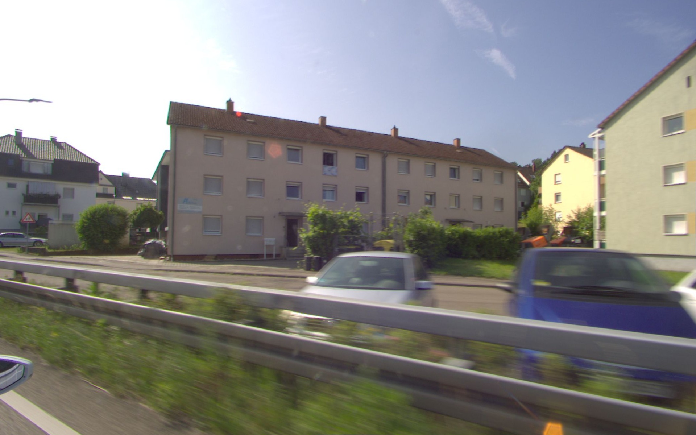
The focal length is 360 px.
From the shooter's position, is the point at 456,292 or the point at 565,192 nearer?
the point at 456,292

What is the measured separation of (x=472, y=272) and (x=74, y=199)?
50565 millimetres

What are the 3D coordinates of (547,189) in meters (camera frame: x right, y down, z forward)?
(31.58, -5.37, 56.41)

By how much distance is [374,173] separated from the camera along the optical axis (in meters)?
29.7

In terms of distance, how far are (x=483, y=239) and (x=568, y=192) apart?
125 ft

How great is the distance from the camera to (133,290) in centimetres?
446

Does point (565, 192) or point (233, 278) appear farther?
point (565, 192)

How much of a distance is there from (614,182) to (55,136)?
212 ft

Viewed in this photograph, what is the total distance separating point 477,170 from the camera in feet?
114

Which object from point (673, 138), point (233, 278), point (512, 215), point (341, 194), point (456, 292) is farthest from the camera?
point (512, 215)

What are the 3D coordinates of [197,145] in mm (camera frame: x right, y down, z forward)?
(-10171, -5086, 23936)

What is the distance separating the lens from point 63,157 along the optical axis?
1825 inches

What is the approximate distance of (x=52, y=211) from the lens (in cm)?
4494

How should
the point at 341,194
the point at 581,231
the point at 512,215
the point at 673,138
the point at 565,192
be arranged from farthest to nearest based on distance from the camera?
the point at 565,192 → the point at 512,215 → the point at 581,231 → the point at 341,194 → the point at 673,138

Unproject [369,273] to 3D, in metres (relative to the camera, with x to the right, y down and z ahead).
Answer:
(0.36, 0.81, 6.07)

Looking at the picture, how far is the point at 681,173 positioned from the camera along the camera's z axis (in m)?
19.0

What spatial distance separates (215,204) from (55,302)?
2015 cm

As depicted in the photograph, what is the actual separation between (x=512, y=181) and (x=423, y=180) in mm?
11342

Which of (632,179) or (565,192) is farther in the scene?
(565,192)

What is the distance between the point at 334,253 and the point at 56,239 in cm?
2841

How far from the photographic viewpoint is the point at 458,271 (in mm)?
16160

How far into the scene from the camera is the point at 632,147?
20.9 meters

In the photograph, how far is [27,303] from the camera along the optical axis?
567 cm
